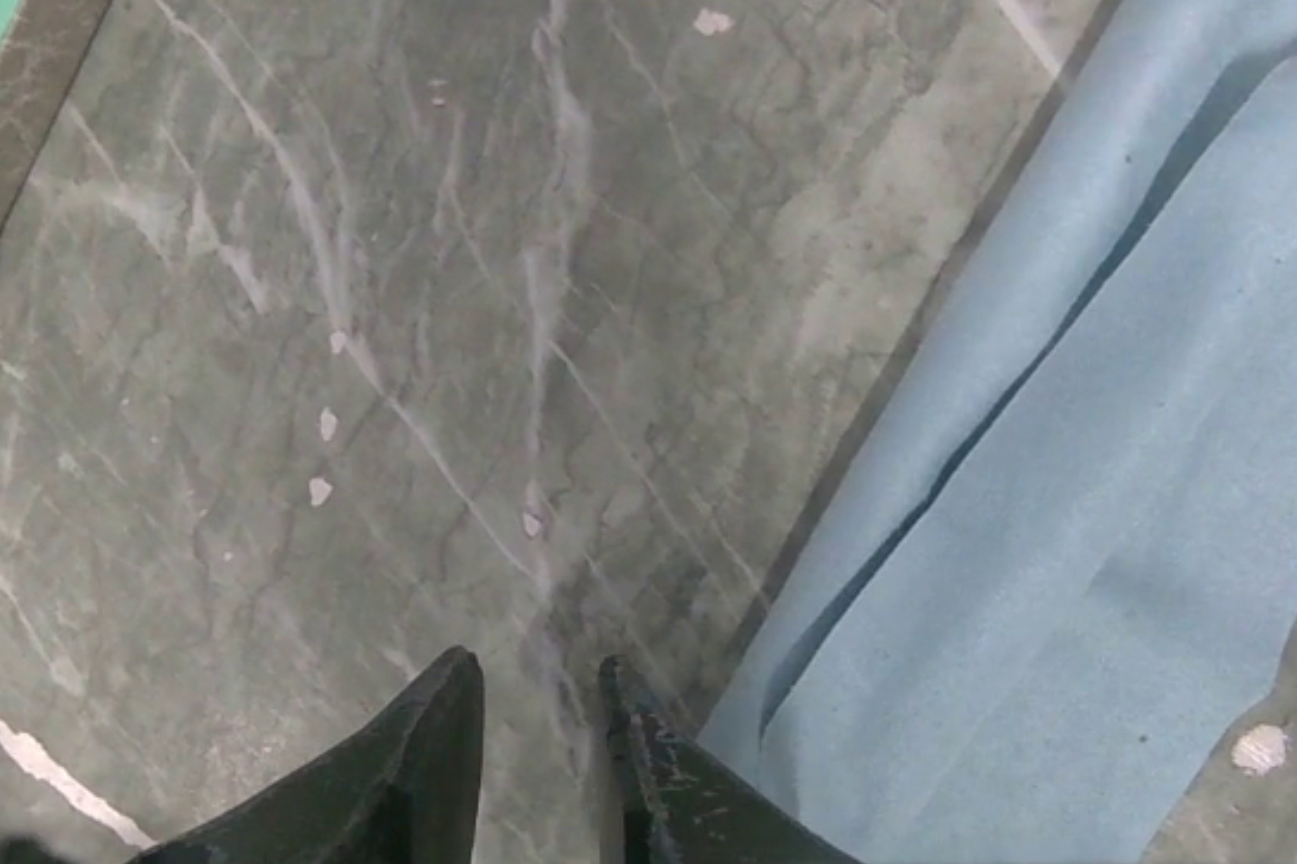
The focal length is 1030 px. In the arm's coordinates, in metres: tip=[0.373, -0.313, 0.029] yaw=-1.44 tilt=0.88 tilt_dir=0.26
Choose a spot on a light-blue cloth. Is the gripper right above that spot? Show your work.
Light-blue cloth: at (1291, 201)
Spot straight below the gripper: (553, 656)
Offset right in the picture ≈ 0.103 m
Offset up in the picture ≈ 0.066 m
Picture right, in the arm's axes = (cos(yaw), sin(yaw)) = (cos(-1.44), sin(-1.44)) = (0.130, -0.991)
Picture up, in the arm's axes = (-sin(yaw), cos(yaw)) = (0.991, 0.130)
Move = offset right × picture right + offset up × picture up = 0.103 × (0.130, -0.991) + 0.066 × (0.991, 0.130) = (0.079, -0.093) m
Target = tip + move = (0.373, -0.313) + (0.079, -0.093) = (0.452, -0.406) m
Distance to move = √(0.079² + (-0.093)²) = 0.122 m
Lined up (within 0.02 m)? 0.122 ≥ 0.02, so no
